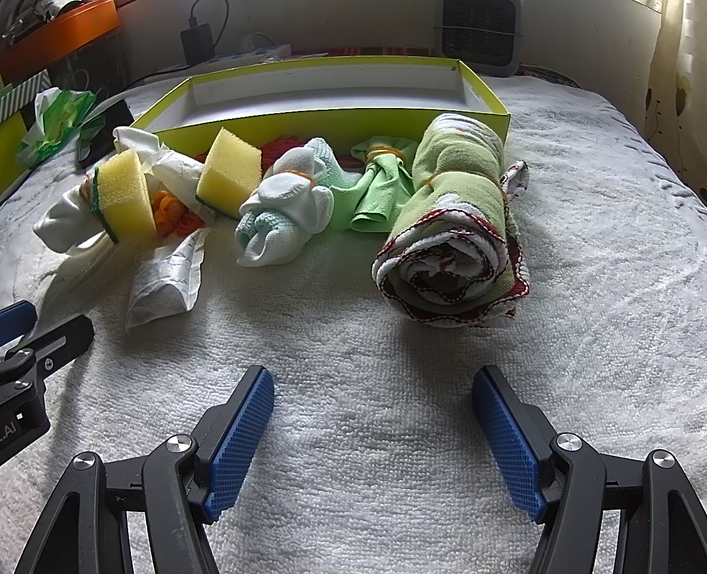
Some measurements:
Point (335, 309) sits 5.6 inches from the camera.
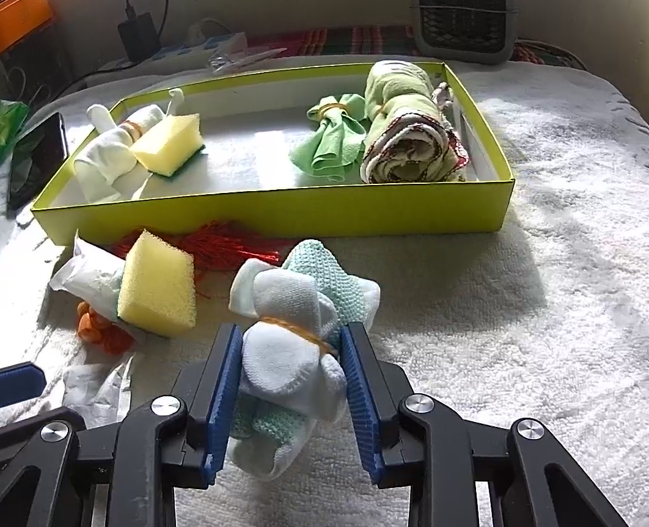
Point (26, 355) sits 6.3 inches from the camera.
